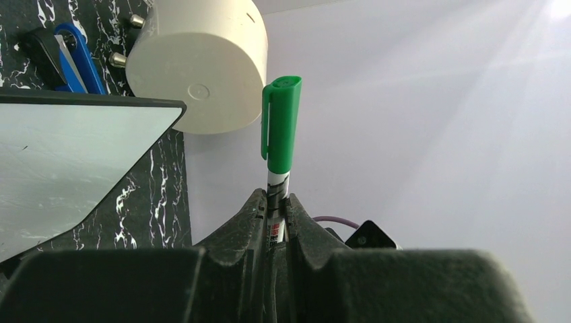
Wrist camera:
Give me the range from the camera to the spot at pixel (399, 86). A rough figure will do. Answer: 70 centimetres
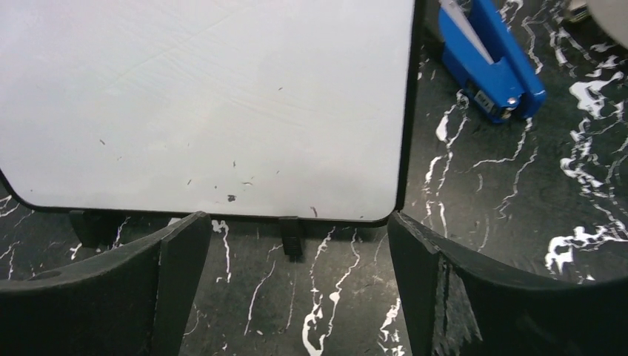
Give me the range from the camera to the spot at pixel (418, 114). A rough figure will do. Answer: 28 centimetres
